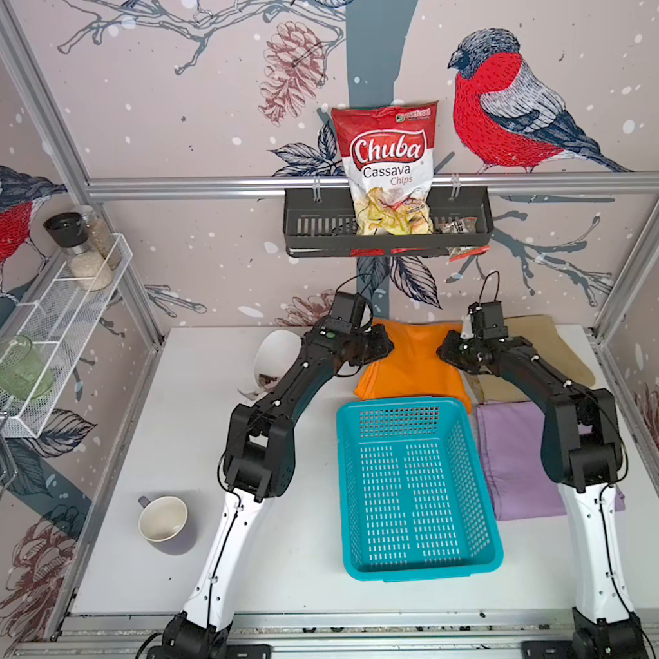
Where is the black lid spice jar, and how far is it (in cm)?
(90, 272), 84.4 cm
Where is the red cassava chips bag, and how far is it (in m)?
(390, 186), 0.852 m
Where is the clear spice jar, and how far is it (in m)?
(102, 237), 0.871 m
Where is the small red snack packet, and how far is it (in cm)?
(478, 250), 91.0 cm
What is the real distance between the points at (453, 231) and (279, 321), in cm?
54.3
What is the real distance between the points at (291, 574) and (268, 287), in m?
0.68
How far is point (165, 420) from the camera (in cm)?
108.6
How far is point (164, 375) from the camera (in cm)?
119.8
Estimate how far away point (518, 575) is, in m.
0.86
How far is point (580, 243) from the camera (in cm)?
111.1
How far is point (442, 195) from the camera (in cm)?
94.3
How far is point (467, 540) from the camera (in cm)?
86.5
